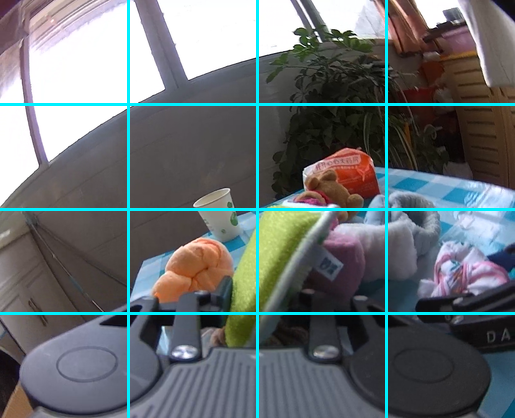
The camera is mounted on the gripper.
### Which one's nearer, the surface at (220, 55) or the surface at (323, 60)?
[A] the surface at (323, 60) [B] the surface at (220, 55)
A

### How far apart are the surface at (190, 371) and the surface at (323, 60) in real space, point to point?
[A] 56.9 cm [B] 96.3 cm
B

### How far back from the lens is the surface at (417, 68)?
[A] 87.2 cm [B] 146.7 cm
A

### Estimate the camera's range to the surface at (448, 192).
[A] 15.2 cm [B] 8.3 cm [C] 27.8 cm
C

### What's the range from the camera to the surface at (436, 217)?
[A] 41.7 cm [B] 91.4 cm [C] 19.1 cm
C

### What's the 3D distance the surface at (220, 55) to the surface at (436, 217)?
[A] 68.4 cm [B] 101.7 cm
B

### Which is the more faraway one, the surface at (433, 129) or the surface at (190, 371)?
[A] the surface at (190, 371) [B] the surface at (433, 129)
B

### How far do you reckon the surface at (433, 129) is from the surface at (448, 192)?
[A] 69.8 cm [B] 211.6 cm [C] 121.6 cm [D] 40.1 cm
A

